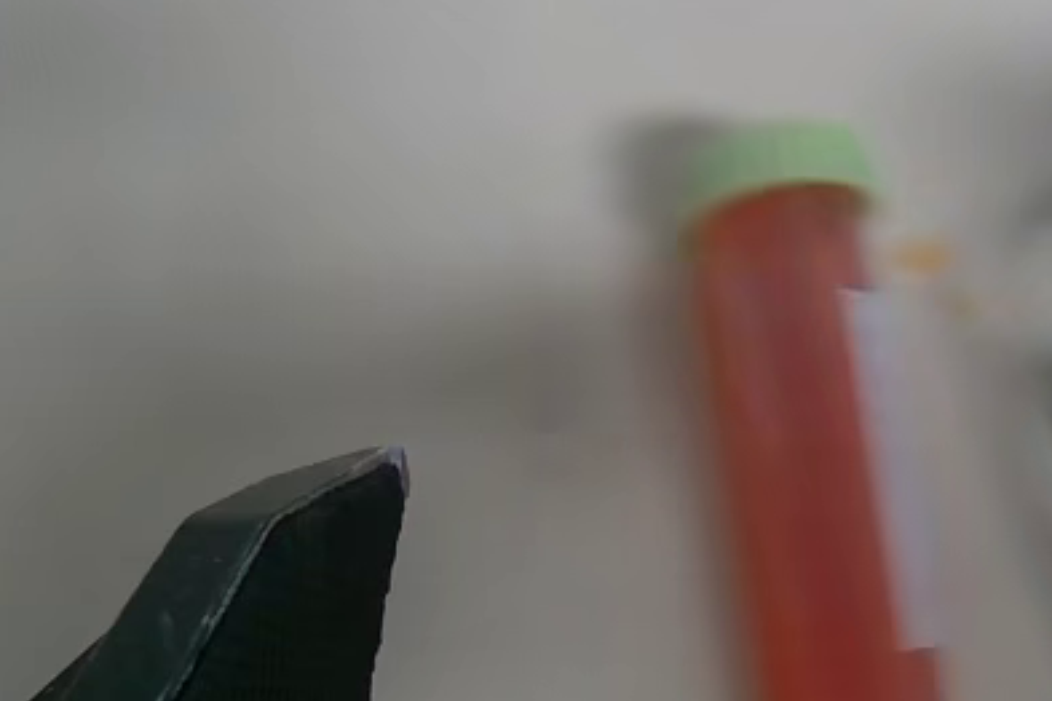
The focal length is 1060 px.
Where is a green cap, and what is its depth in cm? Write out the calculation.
Position in the image: (764, 156)
Edge pixels: (694, 179), (866, 156)
Span in pixels = √((866 − 694)² + (179 − 156)²) = 174 px
True span ≈ 3.1 cm
Depth = focal length × true span ÷ span in pixels = 1060 × 3.1 ÷ 174 = 18.9 cm
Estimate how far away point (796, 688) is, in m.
0.157
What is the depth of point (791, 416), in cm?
16.5
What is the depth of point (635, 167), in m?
0.191
